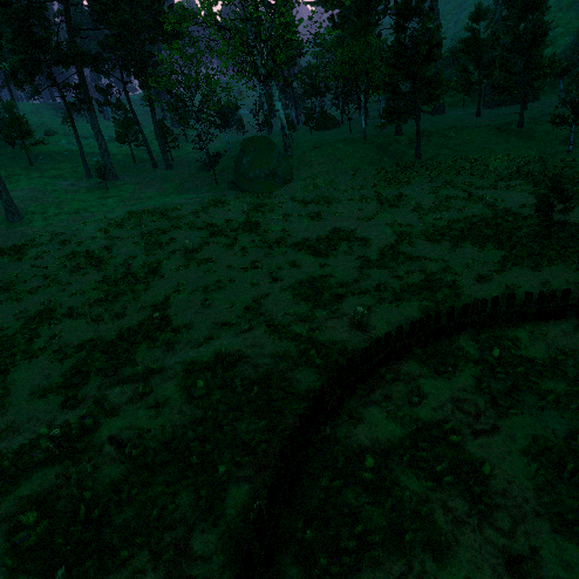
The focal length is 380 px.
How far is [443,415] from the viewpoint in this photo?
11.0m

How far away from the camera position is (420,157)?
36.1m

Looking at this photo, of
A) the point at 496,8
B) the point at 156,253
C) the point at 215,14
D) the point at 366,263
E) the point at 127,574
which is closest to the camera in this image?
the point at 127,574

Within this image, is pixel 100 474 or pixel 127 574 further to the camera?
pixel 100 474

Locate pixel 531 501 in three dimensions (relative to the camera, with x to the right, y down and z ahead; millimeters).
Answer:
(6088, 5273, 9680)

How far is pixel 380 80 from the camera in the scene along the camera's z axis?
3375 cm

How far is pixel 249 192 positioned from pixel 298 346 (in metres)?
28.2

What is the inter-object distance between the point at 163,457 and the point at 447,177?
3171 centimetres

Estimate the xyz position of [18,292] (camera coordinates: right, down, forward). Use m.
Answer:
(-15.96, 0.09, 22.47)

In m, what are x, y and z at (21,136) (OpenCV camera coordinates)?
(-36.28, -20.88, 50.29)

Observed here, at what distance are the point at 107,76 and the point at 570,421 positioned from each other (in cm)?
6219

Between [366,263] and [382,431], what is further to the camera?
[366,263]

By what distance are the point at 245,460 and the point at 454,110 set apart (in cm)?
5898

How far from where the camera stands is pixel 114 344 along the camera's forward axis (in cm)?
1658

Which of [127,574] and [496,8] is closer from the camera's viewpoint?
[127,574]

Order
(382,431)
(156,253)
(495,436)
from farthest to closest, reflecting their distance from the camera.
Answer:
(156,253) > (495,436) > (382,431)

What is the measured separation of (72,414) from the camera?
464 inches

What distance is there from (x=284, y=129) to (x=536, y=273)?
32.5m

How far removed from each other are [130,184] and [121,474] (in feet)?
153

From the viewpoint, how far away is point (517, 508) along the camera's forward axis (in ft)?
30.9

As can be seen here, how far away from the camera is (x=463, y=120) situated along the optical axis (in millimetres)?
42395

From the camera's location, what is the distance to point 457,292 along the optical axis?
16105 mm

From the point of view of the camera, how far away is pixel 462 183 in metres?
30.6
